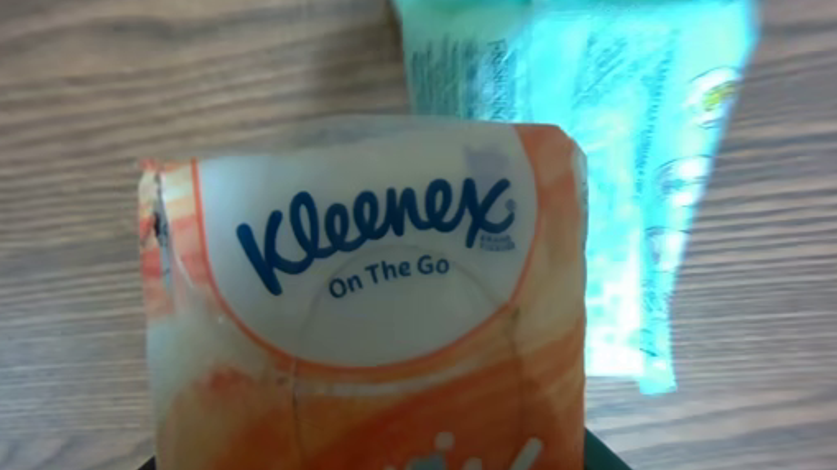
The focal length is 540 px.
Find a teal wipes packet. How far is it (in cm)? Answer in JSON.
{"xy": [601, 46], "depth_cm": 11.1}
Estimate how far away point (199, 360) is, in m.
0.059
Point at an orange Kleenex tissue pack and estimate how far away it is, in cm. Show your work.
Pixel: (364, 242)
Opposite edges: (148, 327), (584, 327)
Span in pixels = 584 − 148 = 436 px
Physical span ≈ 5.0 cm
Depth = focal length × physical span / span in pixels = 540 × 5.0 / 436 = 6.2 cm
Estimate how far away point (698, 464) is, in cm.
19.5
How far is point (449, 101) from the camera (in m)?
0.124
